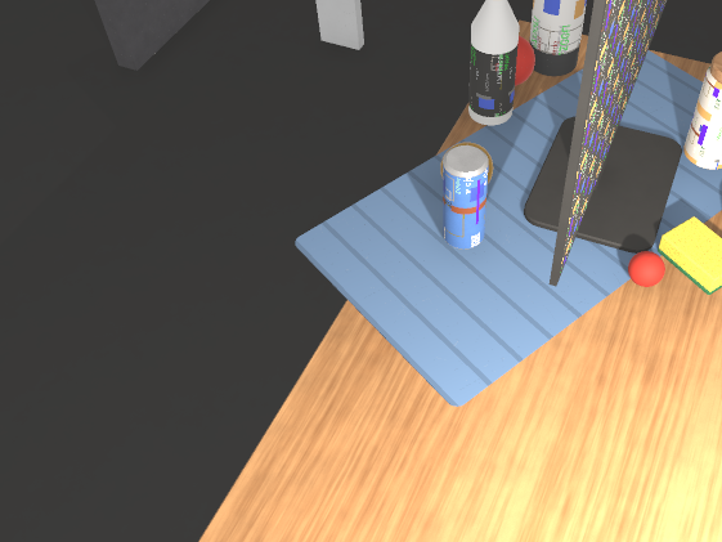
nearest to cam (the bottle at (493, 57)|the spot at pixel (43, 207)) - The bottle at (493, 57)
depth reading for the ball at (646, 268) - 0.95 m
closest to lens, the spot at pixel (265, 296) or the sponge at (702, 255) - The sponge at (702, 255)
